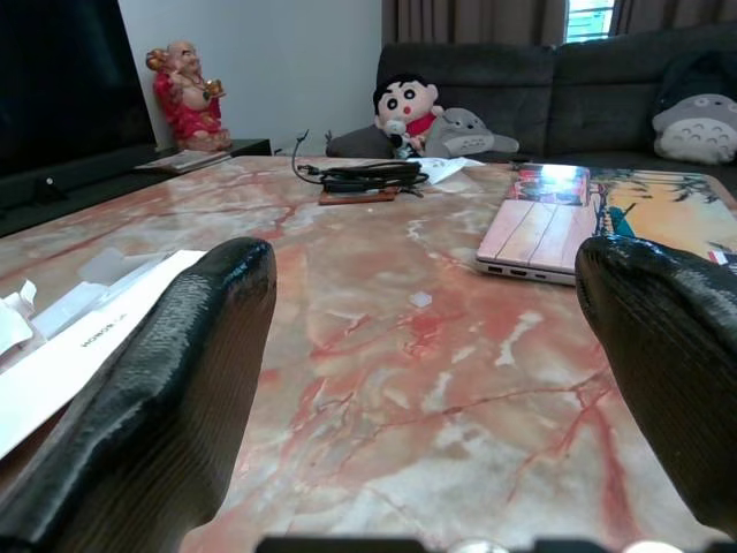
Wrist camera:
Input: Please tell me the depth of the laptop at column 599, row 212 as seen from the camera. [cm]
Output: About 50.3 cm.
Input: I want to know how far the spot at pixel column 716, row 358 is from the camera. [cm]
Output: About 6.2 cm.
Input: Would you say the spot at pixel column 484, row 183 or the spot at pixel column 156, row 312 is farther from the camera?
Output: The spot at pixel column 484, row 183.
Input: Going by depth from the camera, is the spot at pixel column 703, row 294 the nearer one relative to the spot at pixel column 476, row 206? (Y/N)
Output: Y.
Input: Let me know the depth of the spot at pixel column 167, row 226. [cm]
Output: About 62.3 cm.
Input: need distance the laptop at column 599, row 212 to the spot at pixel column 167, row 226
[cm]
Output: About 53.0 cm.
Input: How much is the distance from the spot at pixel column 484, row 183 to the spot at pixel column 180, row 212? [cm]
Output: About 44.4 cm.
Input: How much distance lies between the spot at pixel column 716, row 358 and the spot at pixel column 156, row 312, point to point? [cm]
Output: About 7.7 cm.
